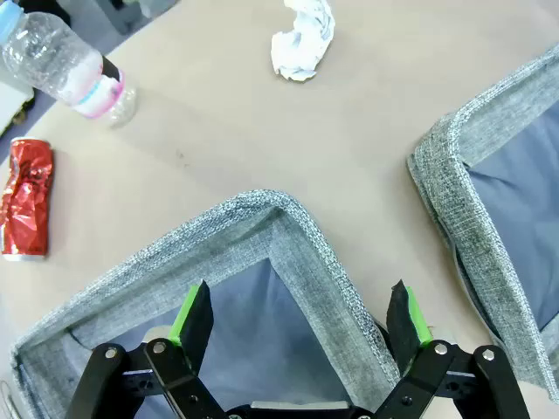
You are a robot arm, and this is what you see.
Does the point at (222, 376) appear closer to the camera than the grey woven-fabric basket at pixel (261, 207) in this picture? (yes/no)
no
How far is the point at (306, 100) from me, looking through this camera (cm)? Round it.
26 cm
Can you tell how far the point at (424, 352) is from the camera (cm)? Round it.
9 cm
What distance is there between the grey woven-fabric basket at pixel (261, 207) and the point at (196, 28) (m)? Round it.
0.23 m
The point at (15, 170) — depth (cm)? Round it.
24 cm
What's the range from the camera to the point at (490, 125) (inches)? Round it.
9 in
